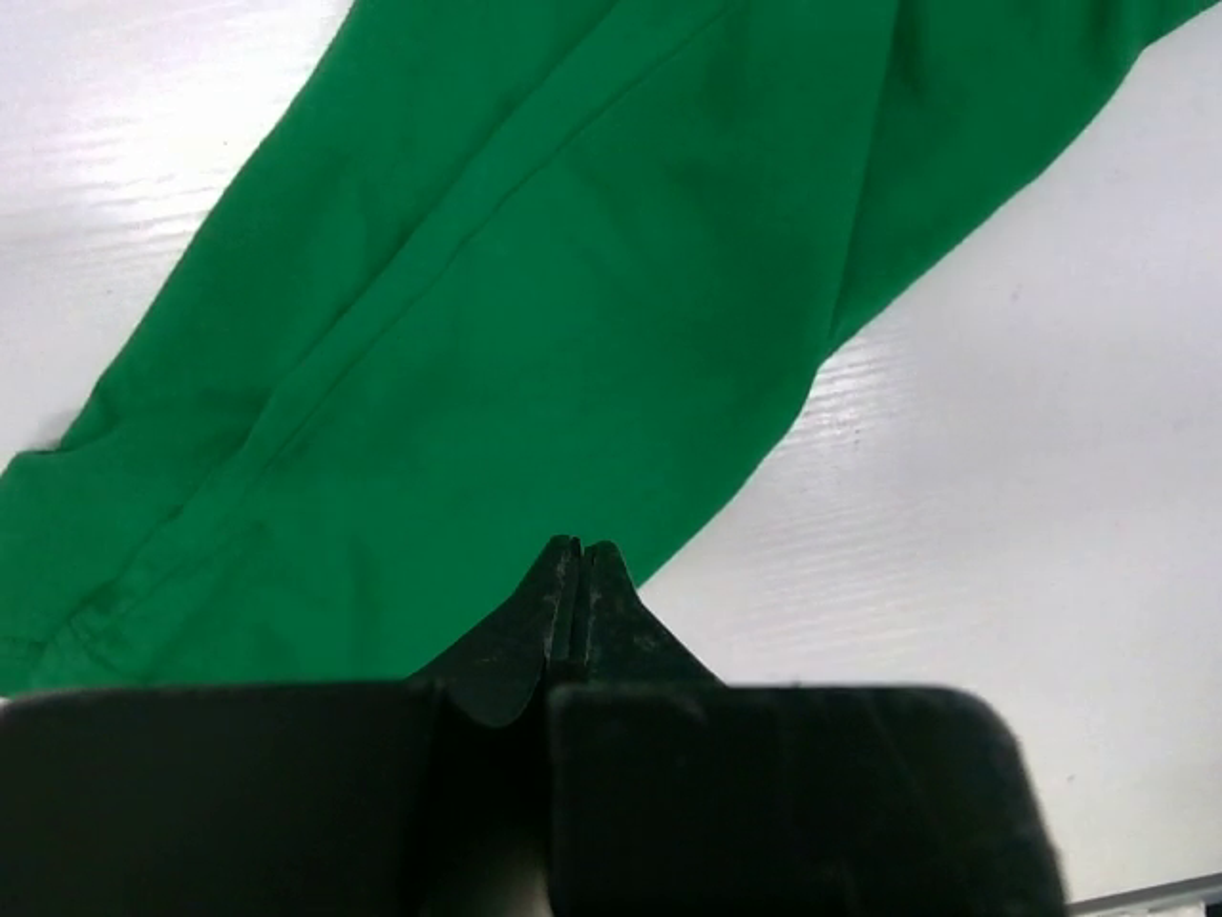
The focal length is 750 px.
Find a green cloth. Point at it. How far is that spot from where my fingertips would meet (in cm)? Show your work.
Where the fingertips would meet: at (586, 550), depth ≈ 14.9 cm
Green cloth: at (537, 268), depth ≈ 19.7 cm
Ahead = object depth − fingertip depth = 19.7 − 14.9 = 4.8 cm
Right of the fingertips ≈ -1.5 cm
Down from the fingertips ≈ -6.9 cm
Total distance = √(ahead² + right² + down²) = √(4.8² + (-1.5)² + (-6.9)²) = 8.5 cm
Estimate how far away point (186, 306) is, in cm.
19.5
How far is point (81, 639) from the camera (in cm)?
22.3
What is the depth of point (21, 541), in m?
0.210
